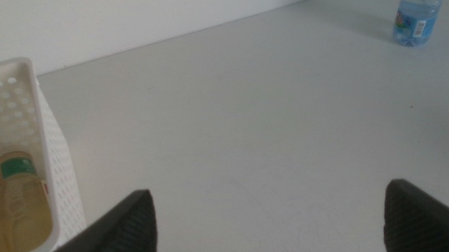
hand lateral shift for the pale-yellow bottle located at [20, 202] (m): 0.247 left
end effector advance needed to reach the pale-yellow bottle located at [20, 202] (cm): 22.5
